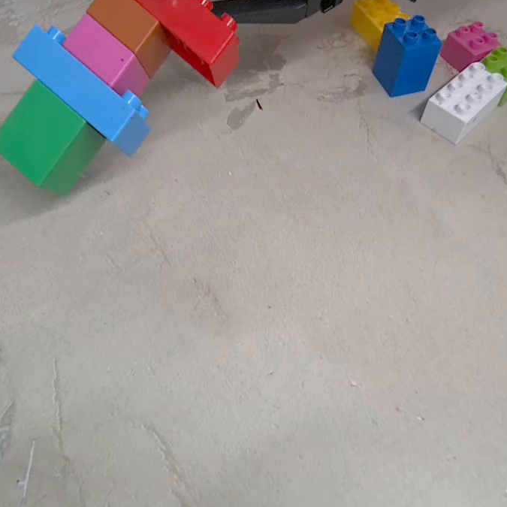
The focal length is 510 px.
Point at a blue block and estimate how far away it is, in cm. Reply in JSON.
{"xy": [411, 42], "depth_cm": 35.4}
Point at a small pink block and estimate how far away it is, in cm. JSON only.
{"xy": [96, 48], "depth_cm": 24.8}
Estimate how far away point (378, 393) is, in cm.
25.3
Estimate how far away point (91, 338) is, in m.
0.256
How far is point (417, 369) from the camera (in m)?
0.262
